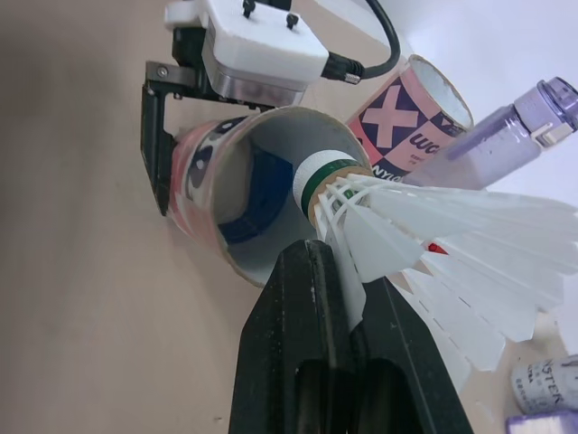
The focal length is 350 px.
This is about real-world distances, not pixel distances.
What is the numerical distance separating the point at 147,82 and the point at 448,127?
195 mm

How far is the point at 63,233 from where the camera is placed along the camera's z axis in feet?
0.642

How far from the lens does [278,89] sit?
0.499 ft

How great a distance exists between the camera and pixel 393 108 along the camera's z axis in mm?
252

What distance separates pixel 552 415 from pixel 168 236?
371mm

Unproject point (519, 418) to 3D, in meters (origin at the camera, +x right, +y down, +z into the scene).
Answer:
(0.221, 0.193, 0.334)

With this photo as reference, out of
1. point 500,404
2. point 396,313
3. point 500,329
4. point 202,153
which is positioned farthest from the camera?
point 500,404

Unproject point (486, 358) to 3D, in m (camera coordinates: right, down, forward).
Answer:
(0.058, 0.042, 0.103)

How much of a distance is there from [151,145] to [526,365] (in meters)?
0.431

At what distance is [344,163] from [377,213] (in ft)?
0.093

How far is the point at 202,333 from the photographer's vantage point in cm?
21.4

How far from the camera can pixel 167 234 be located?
23.2 centimetres

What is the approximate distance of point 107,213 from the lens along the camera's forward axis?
21.5 centimetres

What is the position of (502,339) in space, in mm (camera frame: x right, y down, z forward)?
(62, 35, 101)

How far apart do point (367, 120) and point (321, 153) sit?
0.550 feet

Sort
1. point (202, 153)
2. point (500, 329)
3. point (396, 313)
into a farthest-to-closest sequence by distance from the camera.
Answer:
point (202, 153), point (500, 329), point (396, 313)

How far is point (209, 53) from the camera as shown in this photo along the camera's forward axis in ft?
0.474

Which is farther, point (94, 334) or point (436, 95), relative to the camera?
point (436, 95)

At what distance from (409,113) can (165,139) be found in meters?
0.164

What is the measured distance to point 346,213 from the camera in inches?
3.38

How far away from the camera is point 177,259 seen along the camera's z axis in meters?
0.228

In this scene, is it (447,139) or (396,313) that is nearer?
(396,313)

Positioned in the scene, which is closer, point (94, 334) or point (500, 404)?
point (94, 334)
